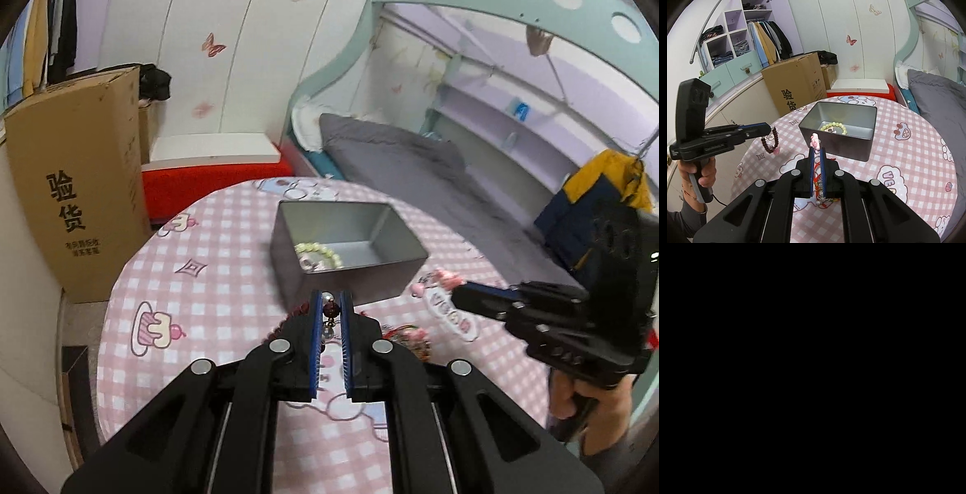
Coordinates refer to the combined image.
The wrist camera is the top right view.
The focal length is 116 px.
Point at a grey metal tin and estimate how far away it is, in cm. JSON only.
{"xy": [850, 147], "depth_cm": 19.3}
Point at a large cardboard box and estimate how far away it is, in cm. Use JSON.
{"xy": [797, 83], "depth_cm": 84.4}
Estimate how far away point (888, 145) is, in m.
0.212
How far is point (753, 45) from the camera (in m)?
0.852
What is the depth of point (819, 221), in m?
0.134
